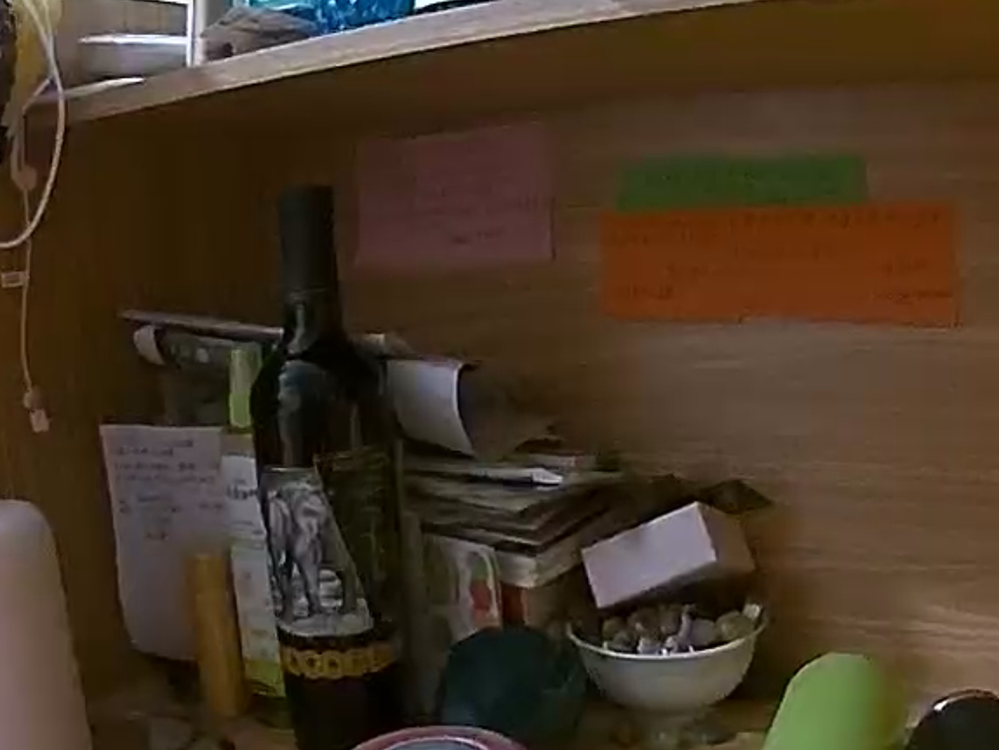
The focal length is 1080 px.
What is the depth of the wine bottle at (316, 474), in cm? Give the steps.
Physical span ≈ 7.0 cm
Endpoints: (257, 478), (396, 469)
Span in the image = √((396 - 257)² + (478 - 469)²) = 139 px
Distance = focal length · physical span / span in the image = 1080 · 7.0 / 139 = 54.4 cm
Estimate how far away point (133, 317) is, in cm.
60.6
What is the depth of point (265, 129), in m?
0.631
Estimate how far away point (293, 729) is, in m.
0.558
